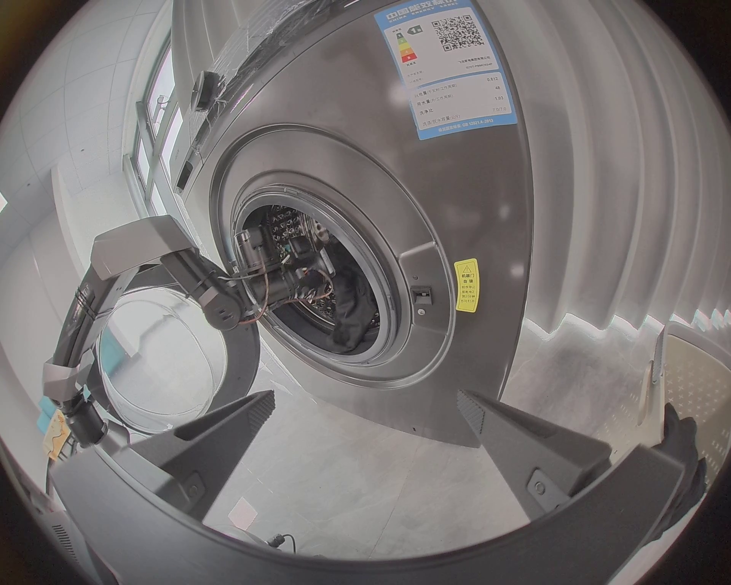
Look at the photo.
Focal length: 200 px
1. What's the z-distance of point (543, 293) from the camera? (in centimeters) Reply in plain English.
The depth of point (543, 293) is 51.2 centimeters.
2. I need the actual distance from point (543, 293) to point (344, 473), not the on-screen one. (in centimeters) Reply in plain English.
Point (543, 293) and point (344, 473) are 80.2 centimeters apart.
3. Camera-to-point (362, 231) range? (in centimeters) Reply in plain English.
The z-distance from the camera to point (362, 231) is 19.0 centimeters.
4. Kindly provide the distance between point (503, 149) and point (362, 231). (in centimeters) Reply in plain English.
A string stretched from point (503, 149) to point (362, 231) would measure 13.7 centimeters.
